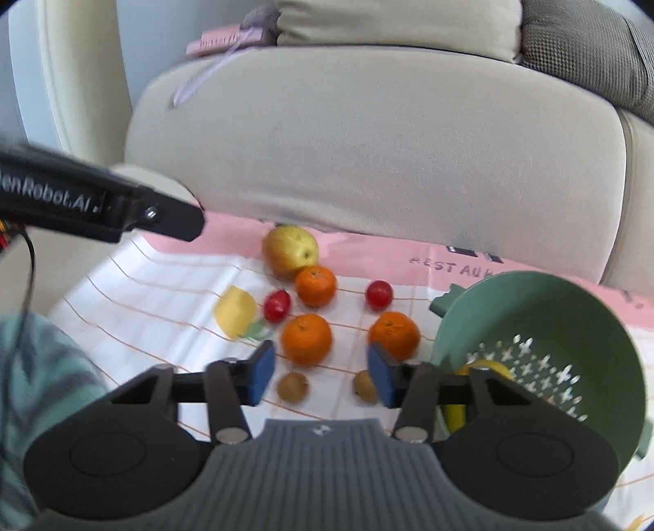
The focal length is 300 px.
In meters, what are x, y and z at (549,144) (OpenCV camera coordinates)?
(0.326, -0.185, 0.322)

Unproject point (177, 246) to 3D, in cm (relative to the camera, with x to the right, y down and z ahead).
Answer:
(-22.6, -4.4, 44.6)

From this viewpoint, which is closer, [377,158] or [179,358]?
[179,358]

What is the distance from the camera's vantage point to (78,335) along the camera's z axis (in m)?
0.298

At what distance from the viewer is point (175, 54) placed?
0.627 m

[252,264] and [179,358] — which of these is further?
[252,264]

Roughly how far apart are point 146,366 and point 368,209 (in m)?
0.355

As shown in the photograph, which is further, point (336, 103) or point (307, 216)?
point (307, 216)

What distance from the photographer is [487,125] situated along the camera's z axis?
34.5 centimetres

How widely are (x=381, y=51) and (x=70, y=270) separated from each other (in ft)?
1.865

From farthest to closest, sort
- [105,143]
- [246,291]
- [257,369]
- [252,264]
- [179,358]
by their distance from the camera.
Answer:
[105,143] > [252,264] > [246,291] > [179,358] > [257,369]

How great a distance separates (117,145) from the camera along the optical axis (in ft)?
4.579

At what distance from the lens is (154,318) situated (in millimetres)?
325

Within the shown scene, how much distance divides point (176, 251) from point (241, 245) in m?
0.110

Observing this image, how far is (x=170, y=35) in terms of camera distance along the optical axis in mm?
592

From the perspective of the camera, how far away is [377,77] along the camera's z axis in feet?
1.226

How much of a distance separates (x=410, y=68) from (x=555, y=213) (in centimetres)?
29.7

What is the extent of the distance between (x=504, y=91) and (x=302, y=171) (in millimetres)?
332

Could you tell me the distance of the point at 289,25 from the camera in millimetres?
406

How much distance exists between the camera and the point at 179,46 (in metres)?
0.610

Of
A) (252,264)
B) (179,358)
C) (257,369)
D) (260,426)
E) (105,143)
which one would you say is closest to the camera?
(257,369)

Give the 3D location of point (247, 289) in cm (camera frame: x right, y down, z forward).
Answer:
(-8.5, 1.8, 34.7)

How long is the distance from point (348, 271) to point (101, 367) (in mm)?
313
